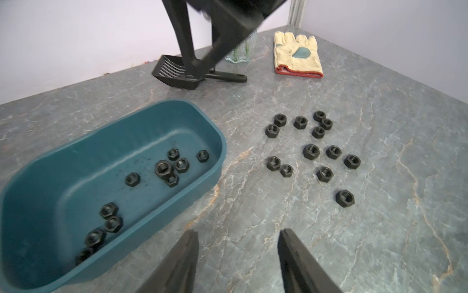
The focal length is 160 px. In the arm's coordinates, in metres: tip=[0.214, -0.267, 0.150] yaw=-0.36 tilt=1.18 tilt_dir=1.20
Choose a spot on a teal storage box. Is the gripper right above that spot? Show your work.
Teal storage box: at (52, 198)
Spot straight below the gripper: (233, 267)
Offset right in the image ≈ -0.254 m
Offset up in the image ≈ 0.072 m
Image right, in the arm's axes = (cos(yaw), sin(yaw)) = (cos(-0.36), sin(-0.36)) = (0.936, -0.352)
Image up, in the arm's axes = (-sin(yaw), cos(yaw)) = (0.352, 0.936)
Move = offset right · image right + offset up · image up = -0.254 · (0.936, -0.352) + 0.072 · (0.352, 0.936) = (-0.212, 0.157) m
New position = tip + move = (0.214, -0.267) + (-0.212, 0.157) = (0.002, -0.110) m
Distance to move = √((-0.212)² + 0.157²) = 0.264 m
Lined up (within 0.02 m)? 0.264 ≥ 0.02, so no
